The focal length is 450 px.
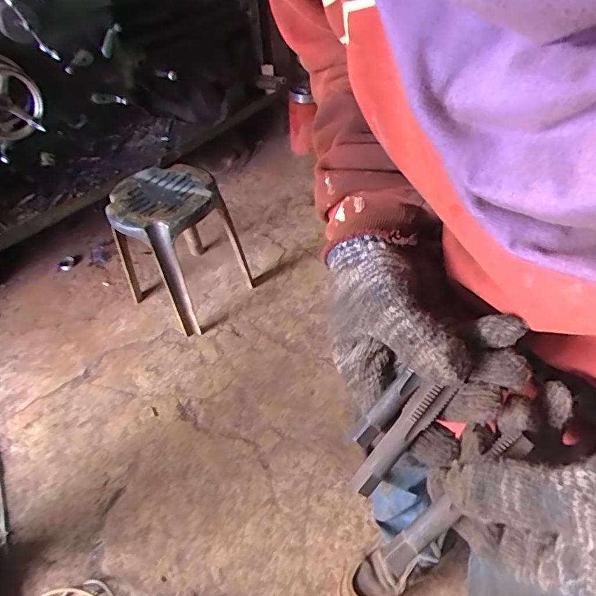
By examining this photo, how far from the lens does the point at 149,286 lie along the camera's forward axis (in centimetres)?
160.3

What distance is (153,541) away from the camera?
3.375 ft

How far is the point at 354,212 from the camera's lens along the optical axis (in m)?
0.339

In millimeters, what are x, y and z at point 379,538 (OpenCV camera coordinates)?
(179, 527, 984)

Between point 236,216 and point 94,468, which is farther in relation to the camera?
point 236,216

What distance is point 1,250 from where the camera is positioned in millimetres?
1403

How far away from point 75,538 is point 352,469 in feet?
2.204

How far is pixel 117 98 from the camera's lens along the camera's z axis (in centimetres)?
135.6

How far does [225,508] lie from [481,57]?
1.112m

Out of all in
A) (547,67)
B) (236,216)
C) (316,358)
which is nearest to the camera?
(547,67)

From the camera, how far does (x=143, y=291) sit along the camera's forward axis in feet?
5.233

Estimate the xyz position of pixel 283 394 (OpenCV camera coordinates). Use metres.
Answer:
(-0.041, 0.275, 1.283)

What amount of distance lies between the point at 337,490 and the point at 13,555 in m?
0.732

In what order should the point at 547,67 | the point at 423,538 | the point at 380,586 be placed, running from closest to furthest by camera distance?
the point at 547,67
the point at 423,538
the point at 380,586

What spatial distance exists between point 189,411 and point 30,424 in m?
0.418

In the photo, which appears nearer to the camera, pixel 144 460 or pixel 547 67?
pixel 547 67

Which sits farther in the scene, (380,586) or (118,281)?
(118,281)

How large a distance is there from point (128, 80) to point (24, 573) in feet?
4.339

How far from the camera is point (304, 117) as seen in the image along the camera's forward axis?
1.983 m

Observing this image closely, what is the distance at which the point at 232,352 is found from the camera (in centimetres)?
138.3

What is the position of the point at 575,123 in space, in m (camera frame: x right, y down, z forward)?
(0.103, -0.065, 0.166)

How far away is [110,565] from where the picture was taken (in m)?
0.995

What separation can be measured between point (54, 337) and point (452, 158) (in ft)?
4.821
